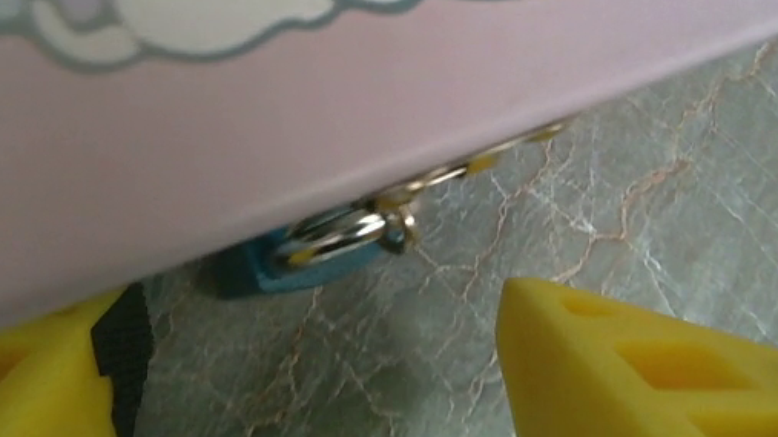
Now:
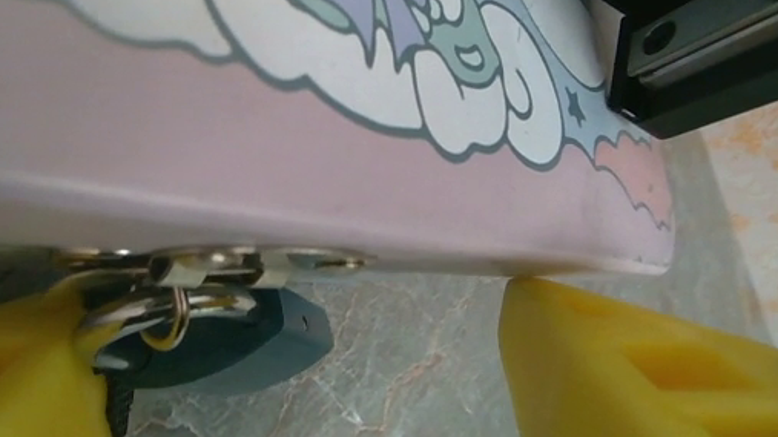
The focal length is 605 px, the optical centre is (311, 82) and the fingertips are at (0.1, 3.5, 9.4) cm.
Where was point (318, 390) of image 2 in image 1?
[536, 202]
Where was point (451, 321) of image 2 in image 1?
[693, 124]
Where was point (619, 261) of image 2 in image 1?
out of view
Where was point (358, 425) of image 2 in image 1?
[591, 233]
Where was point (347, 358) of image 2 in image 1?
[565, 170]
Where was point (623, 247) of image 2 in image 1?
out of view
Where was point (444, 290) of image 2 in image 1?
[676, 93]
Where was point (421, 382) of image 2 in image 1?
[664, 189]
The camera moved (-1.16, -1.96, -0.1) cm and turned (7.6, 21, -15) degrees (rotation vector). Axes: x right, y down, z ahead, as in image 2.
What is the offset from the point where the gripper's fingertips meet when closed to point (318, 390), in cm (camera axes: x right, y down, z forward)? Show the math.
In image 1: (536, 202)
Lens distortion: small
With the camera's turn undone = (536, 202) rotated by (-7.6, -21, 15) degrees = (263, 304)
Parallax in y = 304 - 390 = -86 px
Pixels from centre = 304 - 82 = 222 px
Depth = (focal length × move down - pixels from centre × move ahead) / parallax = (605 × (-1.96) - 222 × (-0.1)) / (-86) = (-1185.8 - (-22.2)) / (-86) = -1163.6 / (-86) = 13.5 cm
Right of the camera = (x - centre x) × depth / focal length = (318 - 311) × 13.5 / 605 = 0.2 cm
Down from the camera = (y - centre y) × depth / focal length = (390 - 82) × 13.5 / 605 = 6.9 cm
From the fingertips = (right, down, depth) - fingertips = (0.2, 6.9, 13.5) - (0.1, 3.5, 9.4) = (0.1, 3.4, 4.1) cm
Is that point where the fingertips would close? no
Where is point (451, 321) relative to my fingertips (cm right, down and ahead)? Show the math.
In image 1: (693, 124)
Lens distortion: small
With the camera's turn undone = (693, 124) rotated by (-7.6, -21, 15) degrees = (409, 255)
Parallax in y = 255 - 321 = -66 px
Pixels from centre = 255 - 82 = 173 px
Depth = (focal length × move down - pixels from centre × move ahead) / parallax = (605 × (-1.96) - 173 × (-0.1)) / (-66) = (-1185.8 - (-17.3)) / (-66) = -1168.5 / (-66) = 17.7 cm
Right of the camera = (x - centre x) × depth / focal length = (451 - 311) × 17.7 / 605 = 4.1 cm
Down from the camera = (y - centre y) × depth / focal length = (321 - 82) × 17.7 / 605 = 7.0 cm
From the fingertips = (right, down, depth) - fingertips = (4.1, 7.0, 17.7) - (0.1, 3.5, 9.4) = (4.0, 3.5, 8.3) cm
Is that point where the fingertips would close? no
